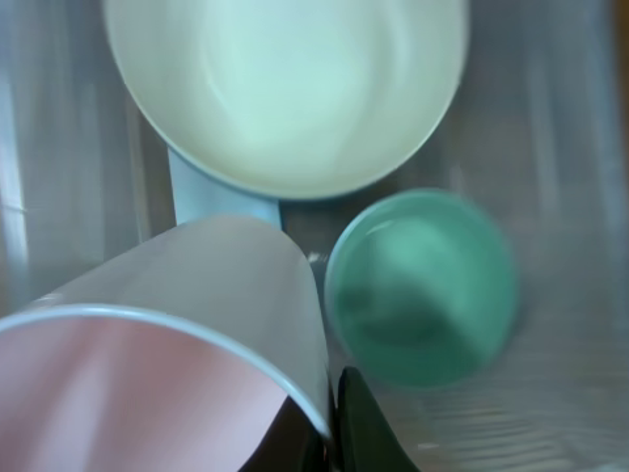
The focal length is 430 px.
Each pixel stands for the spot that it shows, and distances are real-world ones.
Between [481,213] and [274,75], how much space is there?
0.621ft

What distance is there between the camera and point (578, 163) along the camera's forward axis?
0.347 metres

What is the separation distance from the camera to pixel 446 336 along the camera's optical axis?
287 mm

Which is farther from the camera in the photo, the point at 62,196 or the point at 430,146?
the point at 430,146

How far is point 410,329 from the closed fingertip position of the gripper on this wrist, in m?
0.215

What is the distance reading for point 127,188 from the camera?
0.973ft

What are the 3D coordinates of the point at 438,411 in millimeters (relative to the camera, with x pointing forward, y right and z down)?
(321, 95, 135)

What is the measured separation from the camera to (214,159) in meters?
0.259

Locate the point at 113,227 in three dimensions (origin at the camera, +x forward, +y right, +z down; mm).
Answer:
(294, -136, -6)

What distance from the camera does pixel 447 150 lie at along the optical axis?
0.331 m

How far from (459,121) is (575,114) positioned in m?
0.108

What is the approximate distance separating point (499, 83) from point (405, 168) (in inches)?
4.34

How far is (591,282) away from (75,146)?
1.344 ft

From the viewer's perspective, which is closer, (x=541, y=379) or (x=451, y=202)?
(x=451, y=202)

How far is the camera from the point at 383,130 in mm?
279

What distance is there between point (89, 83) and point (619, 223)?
429 millimetres

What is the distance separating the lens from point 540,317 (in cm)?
33.6

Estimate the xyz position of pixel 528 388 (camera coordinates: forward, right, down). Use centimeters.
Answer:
(33.2, 17.3, 12.3)

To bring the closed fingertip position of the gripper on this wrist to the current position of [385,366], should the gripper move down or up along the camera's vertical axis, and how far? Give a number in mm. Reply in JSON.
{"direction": "down", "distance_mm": 49}

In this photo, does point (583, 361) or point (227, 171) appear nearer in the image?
point (227, 171)

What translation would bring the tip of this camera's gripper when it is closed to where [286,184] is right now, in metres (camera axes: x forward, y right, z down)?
(0.170, -0.021, -0.066)

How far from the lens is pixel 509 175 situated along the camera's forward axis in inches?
13.28

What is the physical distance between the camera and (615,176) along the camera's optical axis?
351mm

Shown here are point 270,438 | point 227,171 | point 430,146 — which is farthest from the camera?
point 430,146

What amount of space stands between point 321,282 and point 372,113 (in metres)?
0.124

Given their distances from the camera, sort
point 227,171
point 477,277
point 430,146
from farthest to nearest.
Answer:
point 430,146 > point 477,277 > point 227,171

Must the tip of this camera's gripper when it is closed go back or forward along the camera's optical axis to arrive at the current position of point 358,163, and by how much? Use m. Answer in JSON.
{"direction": "forward", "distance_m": 0.178}
